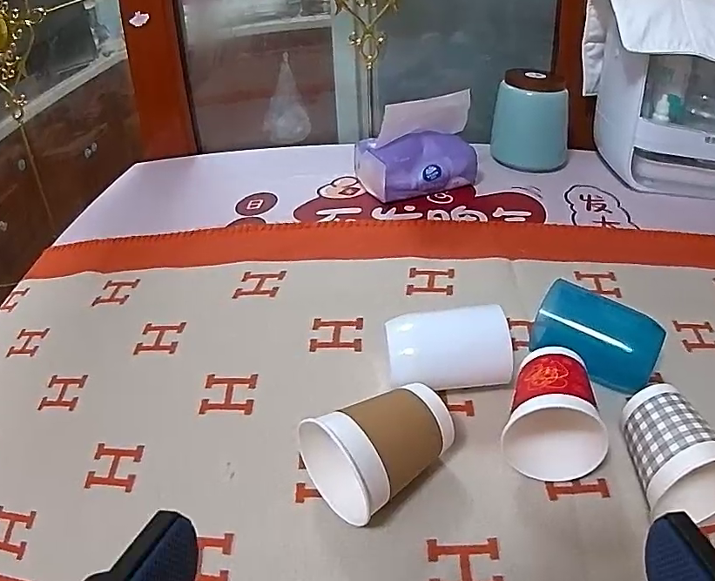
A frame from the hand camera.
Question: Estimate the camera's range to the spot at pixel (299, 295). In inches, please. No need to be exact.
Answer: 21 inches

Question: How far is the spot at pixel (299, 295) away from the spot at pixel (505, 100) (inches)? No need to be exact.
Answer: 16 inches

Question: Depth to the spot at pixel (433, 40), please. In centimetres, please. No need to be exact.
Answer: 78 centimetres

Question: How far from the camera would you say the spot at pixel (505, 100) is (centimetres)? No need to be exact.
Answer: 70 centimetres

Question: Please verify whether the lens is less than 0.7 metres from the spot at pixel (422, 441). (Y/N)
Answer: Y

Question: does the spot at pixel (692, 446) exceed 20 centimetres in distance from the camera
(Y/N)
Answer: Y

